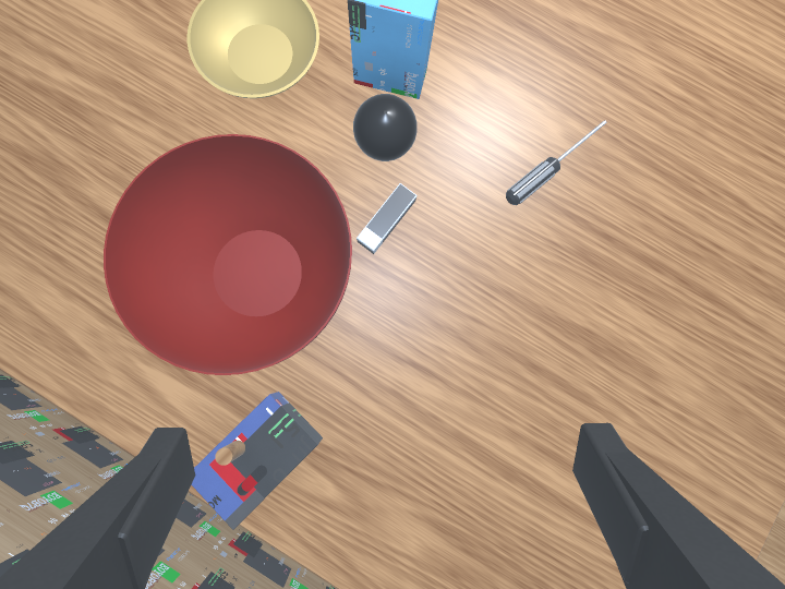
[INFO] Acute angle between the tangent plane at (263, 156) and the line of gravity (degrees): 16°
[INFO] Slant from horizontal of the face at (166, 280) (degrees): 55°
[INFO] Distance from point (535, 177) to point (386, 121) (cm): 15 cm
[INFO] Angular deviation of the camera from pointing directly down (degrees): 8°
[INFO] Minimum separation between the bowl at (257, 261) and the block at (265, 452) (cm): 3 cm
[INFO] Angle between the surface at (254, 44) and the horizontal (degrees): 0°
